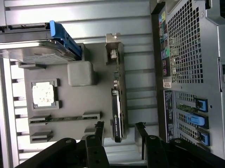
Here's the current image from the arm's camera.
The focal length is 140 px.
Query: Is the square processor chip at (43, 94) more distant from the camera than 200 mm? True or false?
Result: true
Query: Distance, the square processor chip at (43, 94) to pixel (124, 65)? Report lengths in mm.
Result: about 177 mm
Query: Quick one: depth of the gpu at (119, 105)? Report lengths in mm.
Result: about 226 mm
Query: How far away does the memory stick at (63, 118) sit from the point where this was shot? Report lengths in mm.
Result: about 288 mm
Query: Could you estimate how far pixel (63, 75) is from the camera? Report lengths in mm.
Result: about 297 mm
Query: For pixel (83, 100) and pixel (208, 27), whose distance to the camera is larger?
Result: pixel (83, 100)
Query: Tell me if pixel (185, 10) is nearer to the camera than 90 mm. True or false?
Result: false
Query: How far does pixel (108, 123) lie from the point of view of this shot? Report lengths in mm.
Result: about 302 mm
